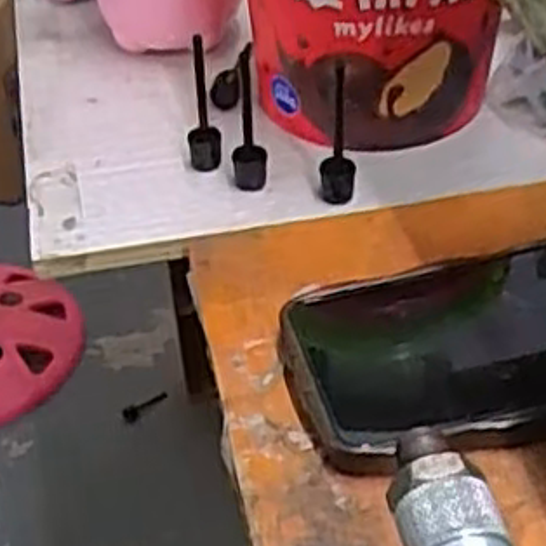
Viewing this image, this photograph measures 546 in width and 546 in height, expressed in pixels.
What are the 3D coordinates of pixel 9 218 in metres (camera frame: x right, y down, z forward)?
(-0.416, -0.086, 1.672)

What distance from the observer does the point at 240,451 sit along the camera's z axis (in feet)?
1.17

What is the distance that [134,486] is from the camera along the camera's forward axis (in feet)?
4.10

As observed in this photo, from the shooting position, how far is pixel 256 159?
0.46 metres

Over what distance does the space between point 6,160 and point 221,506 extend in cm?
65.5

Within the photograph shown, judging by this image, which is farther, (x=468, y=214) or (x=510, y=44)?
(x=510, y=44)

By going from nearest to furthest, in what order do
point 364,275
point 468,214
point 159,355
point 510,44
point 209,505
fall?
point 364,275, point 468,214, point 510,44, point 209,505, point 159,355

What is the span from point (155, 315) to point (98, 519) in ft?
1.01

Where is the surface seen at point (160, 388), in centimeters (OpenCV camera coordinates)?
(-14.1, 14.5, 133.7)

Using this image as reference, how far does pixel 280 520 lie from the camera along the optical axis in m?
0.34

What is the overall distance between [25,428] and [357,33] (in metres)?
0.98

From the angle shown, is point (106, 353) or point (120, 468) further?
point (106, 353)

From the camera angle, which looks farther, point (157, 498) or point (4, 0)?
point (4, 0)

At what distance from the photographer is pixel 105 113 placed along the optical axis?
52.0 centimetres

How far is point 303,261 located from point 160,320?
39.70 inches

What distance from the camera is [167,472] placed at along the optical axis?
4.114 ft

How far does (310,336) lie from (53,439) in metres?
0.84

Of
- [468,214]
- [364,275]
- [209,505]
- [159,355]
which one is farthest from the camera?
[159,355]

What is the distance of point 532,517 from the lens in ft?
1.09

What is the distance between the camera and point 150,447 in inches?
50.40

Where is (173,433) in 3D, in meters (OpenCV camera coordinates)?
(-0.121, 0.194, 1.287)

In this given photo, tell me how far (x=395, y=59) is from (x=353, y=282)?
10.6cm

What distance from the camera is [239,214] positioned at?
460 mm
